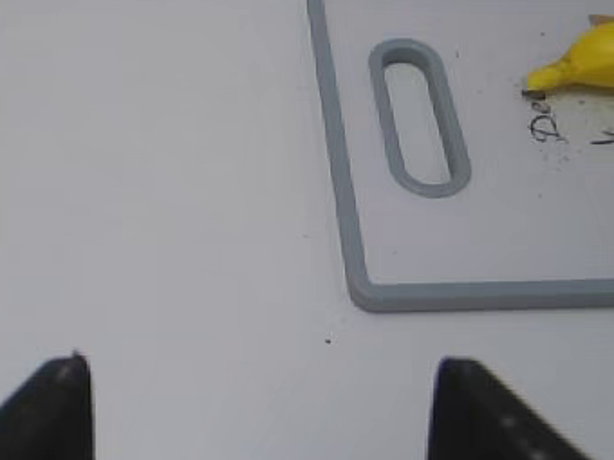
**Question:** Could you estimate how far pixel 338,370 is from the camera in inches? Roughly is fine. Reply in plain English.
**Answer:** Close to 15in.

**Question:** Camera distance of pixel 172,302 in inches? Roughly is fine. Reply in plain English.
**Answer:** Depth: 15in.

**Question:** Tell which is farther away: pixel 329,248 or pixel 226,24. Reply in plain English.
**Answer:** Pixel 226,24 is further away.

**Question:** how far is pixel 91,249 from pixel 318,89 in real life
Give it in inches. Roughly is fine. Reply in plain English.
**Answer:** Approximately 6in.

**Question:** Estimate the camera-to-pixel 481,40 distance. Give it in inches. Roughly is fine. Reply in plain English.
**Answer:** Maybe 20in.

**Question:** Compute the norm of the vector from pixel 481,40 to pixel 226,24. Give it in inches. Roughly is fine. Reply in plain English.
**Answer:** Straight line: 6in.

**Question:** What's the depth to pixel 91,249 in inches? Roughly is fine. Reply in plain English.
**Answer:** Depth: 16in.

